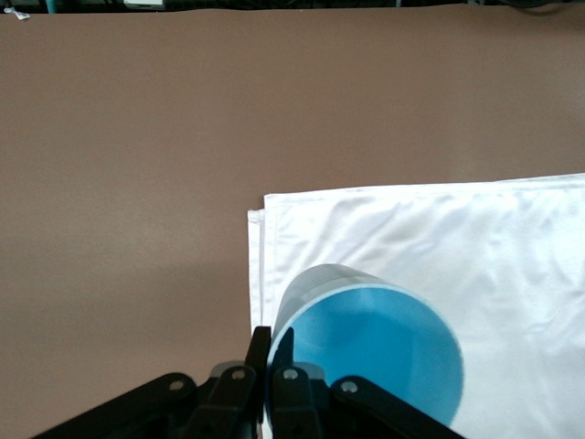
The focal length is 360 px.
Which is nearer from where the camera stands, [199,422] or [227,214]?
[199,422]

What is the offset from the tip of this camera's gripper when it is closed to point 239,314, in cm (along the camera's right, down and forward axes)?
(-4.5, 2.8, 18.8)

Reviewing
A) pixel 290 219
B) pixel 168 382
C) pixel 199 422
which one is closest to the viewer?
pixel 199 422

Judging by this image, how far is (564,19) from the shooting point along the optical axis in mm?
371

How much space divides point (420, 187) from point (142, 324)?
0.309 m

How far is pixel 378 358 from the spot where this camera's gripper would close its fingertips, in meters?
0.058

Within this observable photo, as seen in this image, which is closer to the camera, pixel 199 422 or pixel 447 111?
pixel 199 422

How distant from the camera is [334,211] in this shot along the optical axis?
353 mm

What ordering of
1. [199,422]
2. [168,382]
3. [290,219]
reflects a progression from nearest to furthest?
[199,422] < [168,382] < [290,219]

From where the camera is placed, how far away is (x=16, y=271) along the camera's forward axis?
0.347 metres

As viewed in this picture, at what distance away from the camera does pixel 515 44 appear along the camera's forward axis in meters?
0.368

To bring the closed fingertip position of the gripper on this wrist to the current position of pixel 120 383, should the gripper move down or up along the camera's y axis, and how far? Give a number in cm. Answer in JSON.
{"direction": "down", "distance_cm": 9.6}

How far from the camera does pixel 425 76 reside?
1.192ft

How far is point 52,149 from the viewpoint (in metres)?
0.351

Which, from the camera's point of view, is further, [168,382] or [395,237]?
[395,237]

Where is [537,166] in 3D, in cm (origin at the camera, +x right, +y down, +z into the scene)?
(25.0, -5.8, 36.3)

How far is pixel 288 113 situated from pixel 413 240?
0.179 meters

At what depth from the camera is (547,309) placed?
359 mm

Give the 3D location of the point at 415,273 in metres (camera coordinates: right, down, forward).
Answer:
(0.121, 0.051, 0.356)

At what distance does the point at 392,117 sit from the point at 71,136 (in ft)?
1.064

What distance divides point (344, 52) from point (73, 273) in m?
0.352

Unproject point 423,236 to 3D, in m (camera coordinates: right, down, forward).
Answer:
(0.129, 0.013, 0.356)

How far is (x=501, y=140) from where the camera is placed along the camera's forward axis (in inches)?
14.29

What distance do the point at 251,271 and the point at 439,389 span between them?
0.231 m

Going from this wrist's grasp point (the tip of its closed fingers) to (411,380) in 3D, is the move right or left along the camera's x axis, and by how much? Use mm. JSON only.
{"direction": "right", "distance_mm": 64}

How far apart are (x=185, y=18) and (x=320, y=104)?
16.4 cm

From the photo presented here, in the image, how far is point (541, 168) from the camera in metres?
0.363
